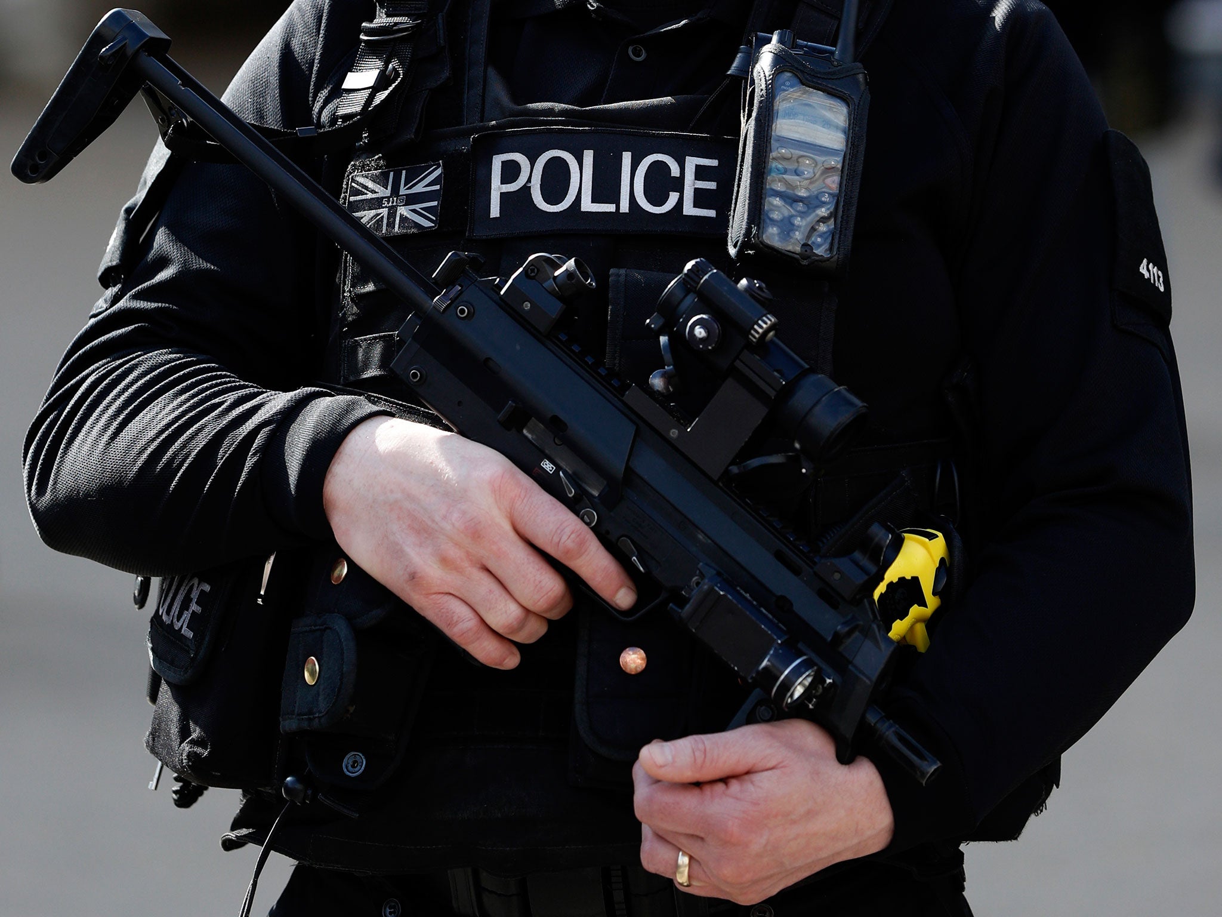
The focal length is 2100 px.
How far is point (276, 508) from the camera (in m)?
1.162
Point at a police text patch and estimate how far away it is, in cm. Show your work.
Pixel: (600, 182)
Edge pixels: (473, 182), (732, 182)
Size in pixels = 732 - 473 = 259 px
True size ≈ 14.6 cm
Distance from the camera = focal length * true size / size in pixels = 2100 * 14.6 / 259 = 118.4 cm
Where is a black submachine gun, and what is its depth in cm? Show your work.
Pixel: (592, 414)
Edge pixels: (93, 39), (936, 766)
Size in pixels = sqrt((936 - 93)^2 + (766 - 39)^2) = 1113 px
True size ≈ 60.4 cm
Distance from the camera = focal length * true size / size in pixels = 2100 * 60.4 / 1113 = 114.0 cm
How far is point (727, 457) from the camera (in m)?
1.129
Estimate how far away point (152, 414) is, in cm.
118.7
